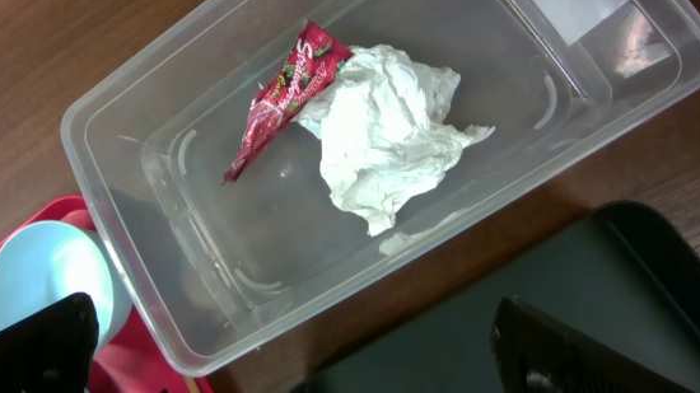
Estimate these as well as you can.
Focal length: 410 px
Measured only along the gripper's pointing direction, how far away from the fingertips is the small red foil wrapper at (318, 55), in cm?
Approx. 22.9 cm.
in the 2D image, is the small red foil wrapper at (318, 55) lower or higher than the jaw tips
The small red foil wrapper at (318, 55) is higher in the 2D image.
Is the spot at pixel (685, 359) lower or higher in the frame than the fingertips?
In the frame, the spot at pixel (685, 359) appears lower than the fingertips.
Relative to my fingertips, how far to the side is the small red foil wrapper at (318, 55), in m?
Just about 0.016 m to the right.
